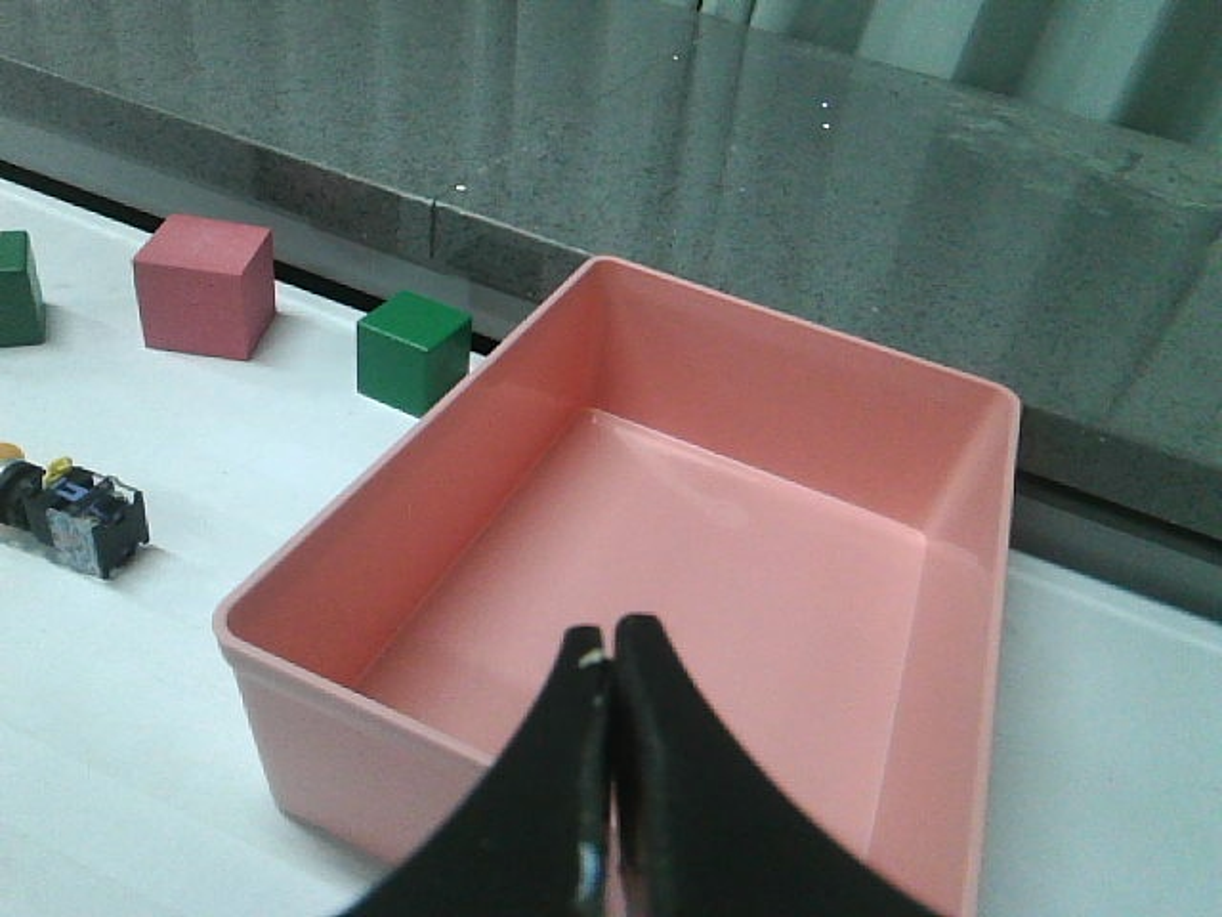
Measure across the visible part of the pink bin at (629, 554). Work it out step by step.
Physical span ≈ 26.3 cm
Opposite edges: (290, 542), (1003, 608)
Span in pixels = √((1003 − 290)² + (608 − 542)²) = 716 px
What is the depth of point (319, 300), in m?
0.637
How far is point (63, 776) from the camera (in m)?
0.352
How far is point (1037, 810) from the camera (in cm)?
41.0
